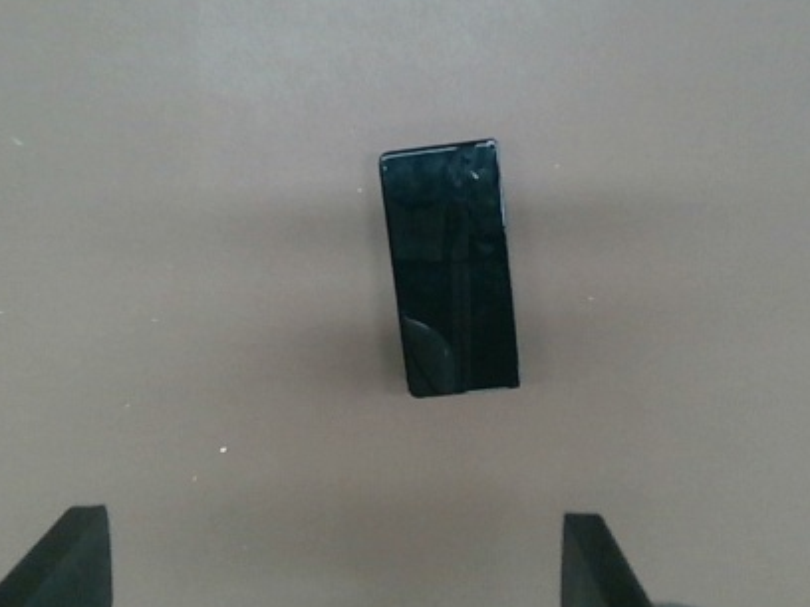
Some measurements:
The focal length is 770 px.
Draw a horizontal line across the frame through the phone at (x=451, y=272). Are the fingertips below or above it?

Below.

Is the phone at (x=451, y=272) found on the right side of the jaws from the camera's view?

Yes.

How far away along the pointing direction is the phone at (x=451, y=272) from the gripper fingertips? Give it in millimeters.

~311mm.

